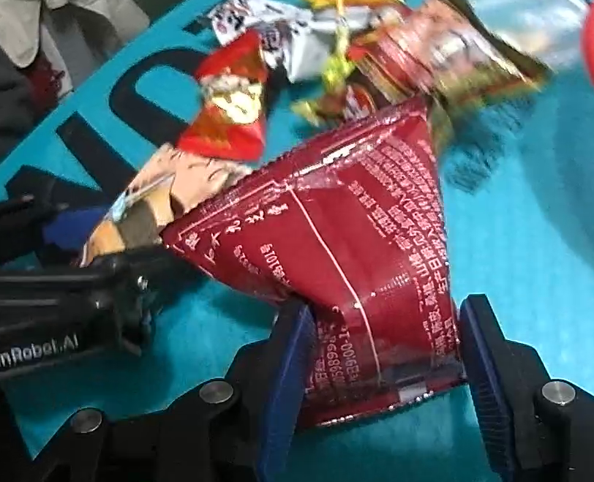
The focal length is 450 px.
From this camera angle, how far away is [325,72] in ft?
0.707

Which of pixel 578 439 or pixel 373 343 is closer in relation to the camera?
pixel 578 439

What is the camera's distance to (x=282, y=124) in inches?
9.44

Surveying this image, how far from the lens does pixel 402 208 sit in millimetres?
120

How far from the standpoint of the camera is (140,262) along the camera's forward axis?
0.163 metres

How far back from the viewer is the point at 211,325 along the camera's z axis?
0.185m

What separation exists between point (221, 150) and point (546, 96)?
0.171m

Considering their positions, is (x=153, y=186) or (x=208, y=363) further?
(x=153, y=186)

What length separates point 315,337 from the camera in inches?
4.59

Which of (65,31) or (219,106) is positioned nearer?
(219,106)

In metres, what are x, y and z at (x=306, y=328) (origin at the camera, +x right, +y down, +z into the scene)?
(0.002, 0.021, 0.109)

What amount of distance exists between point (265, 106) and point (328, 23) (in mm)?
56

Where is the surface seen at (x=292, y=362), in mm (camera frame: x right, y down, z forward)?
(-2, 26, 96)

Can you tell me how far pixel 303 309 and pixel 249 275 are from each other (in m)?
0.020

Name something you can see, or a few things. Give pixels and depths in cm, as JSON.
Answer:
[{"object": "dark red packet", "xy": [339, 230], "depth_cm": 11.9}]

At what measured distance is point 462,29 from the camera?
154 mm

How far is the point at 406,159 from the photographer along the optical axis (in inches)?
4.96

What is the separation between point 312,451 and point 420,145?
0.107 metres
